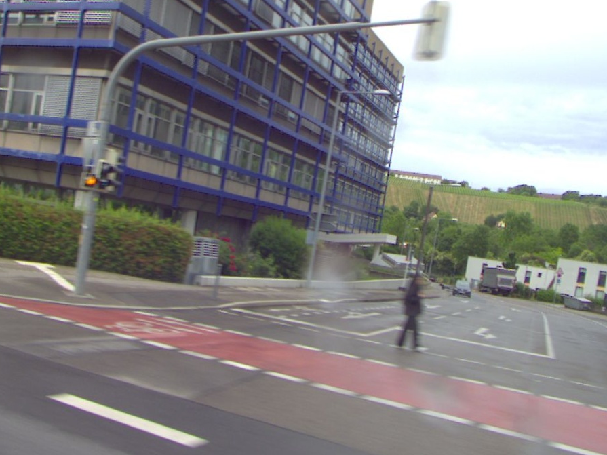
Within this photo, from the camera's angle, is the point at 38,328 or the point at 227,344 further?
the point at 227,344

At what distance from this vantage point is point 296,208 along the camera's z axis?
130ft

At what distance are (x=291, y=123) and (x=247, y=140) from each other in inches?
175

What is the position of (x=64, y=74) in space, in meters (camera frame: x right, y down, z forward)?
(-8.44, -5.19, 22.91)

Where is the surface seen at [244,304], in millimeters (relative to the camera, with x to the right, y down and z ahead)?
(-1590, 1960, 17582)

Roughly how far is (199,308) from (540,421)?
8.80 metres

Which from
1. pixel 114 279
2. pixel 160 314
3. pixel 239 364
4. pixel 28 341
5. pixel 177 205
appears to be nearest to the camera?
pixel 28 341

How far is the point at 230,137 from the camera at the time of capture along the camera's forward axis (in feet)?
96.6

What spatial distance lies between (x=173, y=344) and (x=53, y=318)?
7.41 ft

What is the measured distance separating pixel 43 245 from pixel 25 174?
688cm

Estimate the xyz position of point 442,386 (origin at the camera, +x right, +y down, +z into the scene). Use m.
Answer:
(1.96, 2.21, 9.87)

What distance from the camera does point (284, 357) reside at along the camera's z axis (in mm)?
10420

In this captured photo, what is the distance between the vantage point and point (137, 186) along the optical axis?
81.6 ft

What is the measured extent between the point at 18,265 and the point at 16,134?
377 inches

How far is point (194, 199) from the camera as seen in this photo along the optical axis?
2884cm

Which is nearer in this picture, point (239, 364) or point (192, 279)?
point (239, 364)

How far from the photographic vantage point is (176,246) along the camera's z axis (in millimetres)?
19032

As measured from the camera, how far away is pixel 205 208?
3028cm

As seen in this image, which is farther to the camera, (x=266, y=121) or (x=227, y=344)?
(x=266, y=121)

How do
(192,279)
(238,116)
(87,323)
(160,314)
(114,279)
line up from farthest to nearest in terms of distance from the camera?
(238,116) > (192,279) > (114,279) > (160,314) > (87,323)

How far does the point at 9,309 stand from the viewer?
410 inches

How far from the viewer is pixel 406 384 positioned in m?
9.60

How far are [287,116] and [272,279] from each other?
13.3 meters
